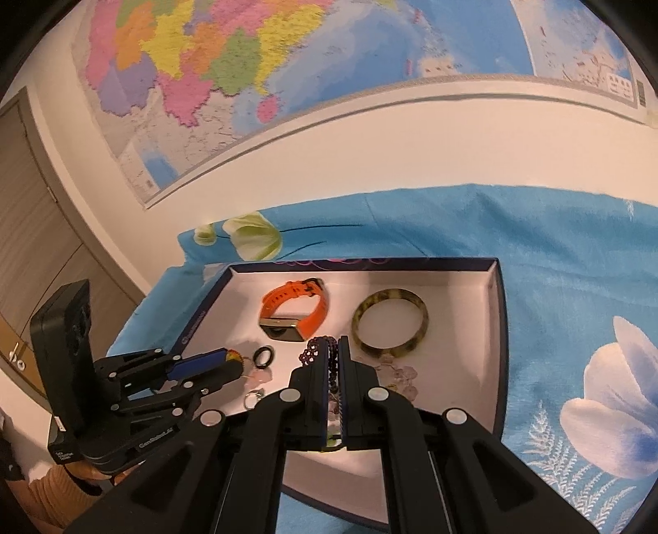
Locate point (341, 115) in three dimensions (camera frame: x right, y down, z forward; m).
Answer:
(0.011, -0.172, 0.214)

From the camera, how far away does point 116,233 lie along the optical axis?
0.803 metres

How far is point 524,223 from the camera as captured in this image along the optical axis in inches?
7.31

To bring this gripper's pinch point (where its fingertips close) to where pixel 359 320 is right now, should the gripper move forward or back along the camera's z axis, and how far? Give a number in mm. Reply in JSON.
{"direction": "forward", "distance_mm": 78}

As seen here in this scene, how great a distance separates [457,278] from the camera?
186mm

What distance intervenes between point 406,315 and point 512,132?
0.648 ft

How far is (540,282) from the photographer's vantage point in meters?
0.157

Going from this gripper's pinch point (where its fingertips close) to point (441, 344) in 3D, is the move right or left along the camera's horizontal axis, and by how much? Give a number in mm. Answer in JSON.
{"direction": "right", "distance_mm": 78}

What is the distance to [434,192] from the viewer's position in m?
0.230

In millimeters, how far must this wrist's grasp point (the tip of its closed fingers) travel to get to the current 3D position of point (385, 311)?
89

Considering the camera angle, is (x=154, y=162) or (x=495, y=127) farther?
(x=154, y=162)

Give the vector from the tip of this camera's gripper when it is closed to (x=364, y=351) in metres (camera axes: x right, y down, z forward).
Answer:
(0.025, 0.014, 0.054)

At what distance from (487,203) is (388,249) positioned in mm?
123

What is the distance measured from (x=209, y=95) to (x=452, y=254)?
0.358 meters

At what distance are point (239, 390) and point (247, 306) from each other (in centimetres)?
10.2

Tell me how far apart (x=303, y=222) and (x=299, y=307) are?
125mm

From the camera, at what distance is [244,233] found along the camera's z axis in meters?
0.388

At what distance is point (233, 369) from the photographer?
18.2cm

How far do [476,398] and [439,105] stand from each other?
0.778 feet

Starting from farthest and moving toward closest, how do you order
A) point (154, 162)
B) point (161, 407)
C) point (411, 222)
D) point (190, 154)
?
point (154, 162) → point (190, 154) → point (411, 222) → point (161, 407)

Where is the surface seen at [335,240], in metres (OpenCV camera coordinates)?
(0.006, -0.054, 0.306)

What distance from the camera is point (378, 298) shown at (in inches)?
8.36

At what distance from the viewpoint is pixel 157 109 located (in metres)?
0.263

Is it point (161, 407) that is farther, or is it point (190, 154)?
point (190, 154)

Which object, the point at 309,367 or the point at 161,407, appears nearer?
the point at 309,367

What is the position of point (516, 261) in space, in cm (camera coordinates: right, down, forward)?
(17.1, -2.1, 18.6)

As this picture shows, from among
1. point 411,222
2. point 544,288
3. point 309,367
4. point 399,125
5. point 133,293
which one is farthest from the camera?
point 133,293
